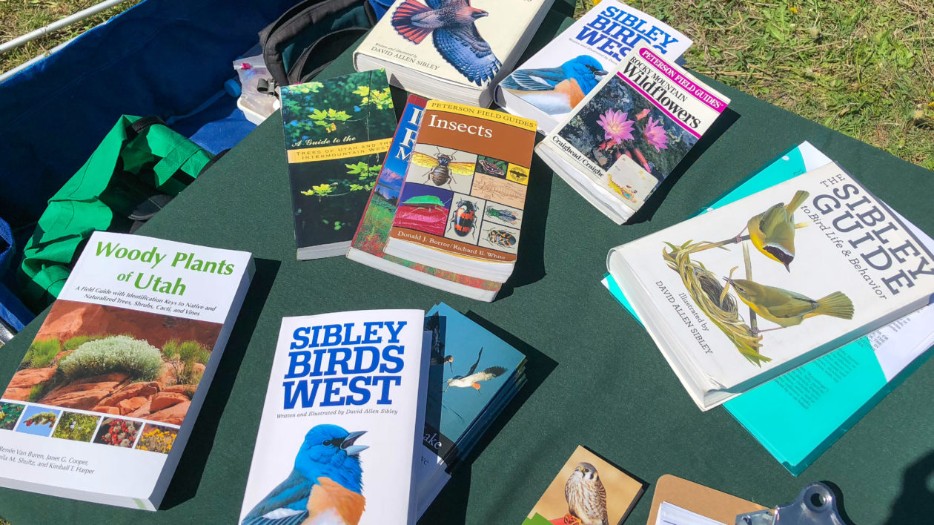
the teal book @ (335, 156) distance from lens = 0.608 m
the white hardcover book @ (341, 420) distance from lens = 0.483 m
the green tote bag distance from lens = 0.690 m
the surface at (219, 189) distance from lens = 0.622 m
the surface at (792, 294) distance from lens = 0.520 m
